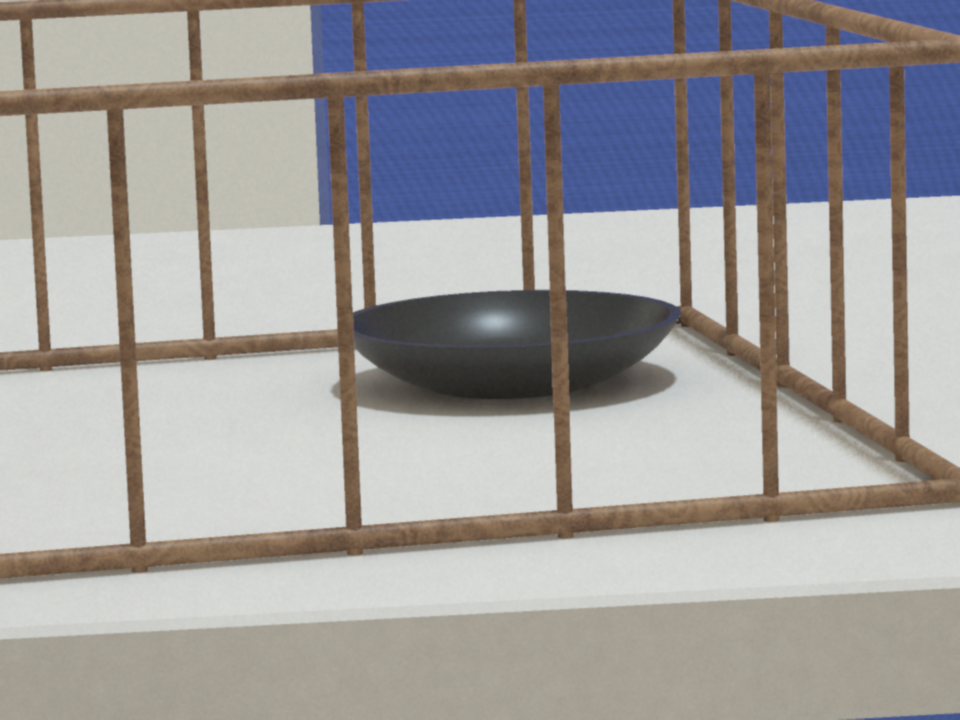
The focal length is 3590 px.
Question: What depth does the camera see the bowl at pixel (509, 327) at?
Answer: 1.035m

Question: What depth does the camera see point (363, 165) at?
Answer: 1.056m

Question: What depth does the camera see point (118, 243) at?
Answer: 0.779m

